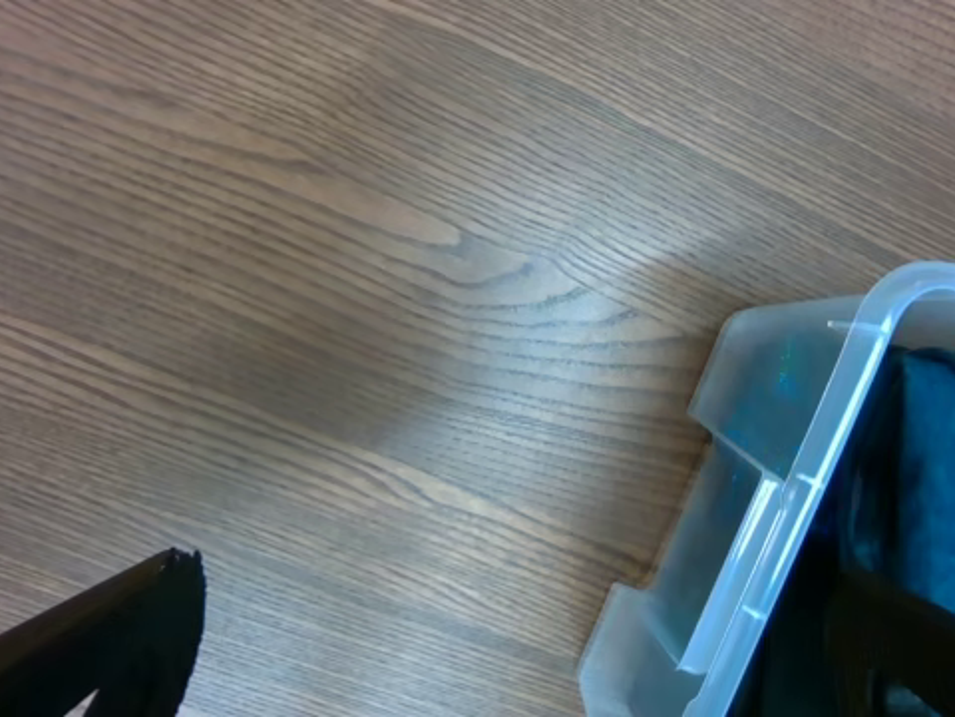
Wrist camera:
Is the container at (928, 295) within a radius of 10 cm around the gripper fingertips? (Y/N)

N

